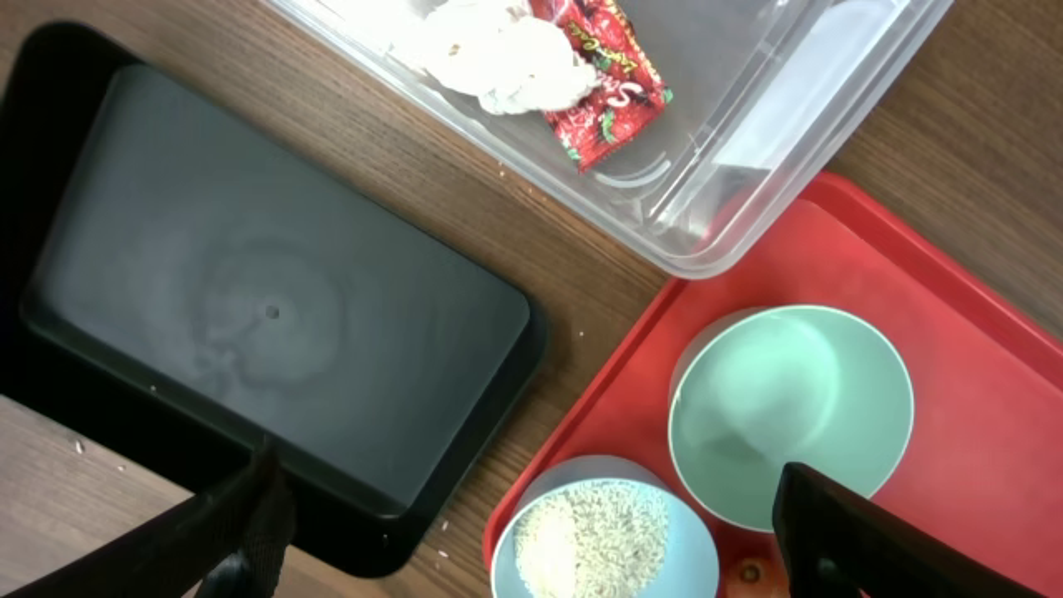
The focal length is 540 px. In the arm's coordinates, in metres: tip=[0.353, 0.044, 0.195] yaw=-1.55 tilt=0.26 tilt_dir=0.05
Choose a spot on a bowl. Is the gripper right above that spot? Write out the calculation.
Bowl: pixel (791, 382)
Going straight down, the gripper lands at: (533, 289)
Offset right in the image ≈ 0.147 m
Offset up in the image ≈ -0.051 m
Image right, in the arm's axes = (cos(yaw), sin(yaw)) = (cos(-1.55), sin(-1.55)) = (0.021, -1.000)
Image up, in the arm's axes = (-sin(yaw), cos(yaw)) = (1.000, 0.021)
Move = offset right × image right + offset up × image up = 0.147 × (0.021, -1.000) + (-0.051) × (1.000, 0.021) = (-0.048, -0.148) m
Goal = tip + move = (0.353, 0.044) + (-0.048, -0.148) = (0.305, -0.104) m
Length of the move = √((-0.048)² + (-0.148)²) = 0.156 m
Lined up (within 0.02 m)? 0.156 ≥ 0.02, so no
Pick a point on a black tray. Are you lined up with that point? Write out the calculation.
Black tray: pixel (235, 309)
Going straight down, the gripper lands at: (533, 289)
Offset right in the image ≈ -0.167 m
Offset up in the image ≈ -0.013 m
Image right, in the arm's axes = (cos(yaw), sin(yaw)) = (cos(-1.55), sin(-1.55)) = (0.021, -1.000)
Image up, in the arm's axes = (-sin(yaw), cos(yaw)) = (1.000, 0.021)
Move = offset right × image right + offset up × image up = -0.167 × (0.021, -1.000) + (-0.013) × (1.000, 0.021) = (-0.017, 0.167) m
Goal = tip + move = (0.353, 0.044) + (-0.017, 0.167) = (0.336, 0.211) m
Length of the move = √((-0.017)² + 0.167²) = 0.168 m
Lined up (within 0.02 m)? 0.168 ≥ 0.02, so no
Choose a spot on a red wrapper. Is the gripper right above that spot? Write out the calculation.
Red wrapper: pixel (610, 115)
Going straight down, the gripper lands at: (533, 289)
Offset right in the image ≈ 0.035 m
Offset up in the image ≈ 0.089 m
Image right, in the arm's axes = (cos(yaw), sin(yaw)) = (cos(-1.55), sin(-1.55)) = (0.021, -1.000)
Image up, in the arm's axes = (-sin(yaw), cos(yaw)) = (1.000, 0.021)
Move = offset right × image right + offset up × image up = 0.035 × (0.021, -1.000) + 0.089 × (1.000, 0.021) = (0.090, -0.033) m
Goal = tip + move = (0.353, 0.044) + (0.090, -0.033) = (0.443, 0.011) m
Length of the move = √(0.090² + (-0.033)²) = 0.096 m
Lined up (within 0.02 m)? 0.096 ≥ 0.02, so no
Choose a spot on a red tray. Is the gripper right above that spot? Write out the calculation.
Red tray: pixel (972, 489)
Going straight down, the gripper lands at: (533, 289)
Offset right in the image ≈ 0.267 m
Offset up in the image ≈ -0.119 m
Image right, in the arm's axes = (cos(yaw), sin(yaw)) = (cos(-1.55), sin(-1.55)) = (0.021, -1.000)
Image up, in the arm's axes = (-sin(yaw), cos(yaw)) = (1.000, 0.021)
Move = offset right × image right + offset up × image up = 0.267 × (0.021, -1.000) + (-0.119) × (1.000, 0.021) = (-0.113, -0.269) m
Goal = tip + move = (0.353, 0.044) + (-0.113, -0.269) = (0.240, -0.225) m
Length of the move = √((-0.113)² + (-0.269)²) = 0.292 m
Lined up (within 0.02 m)? 0.292 ≥ 0.02, so no
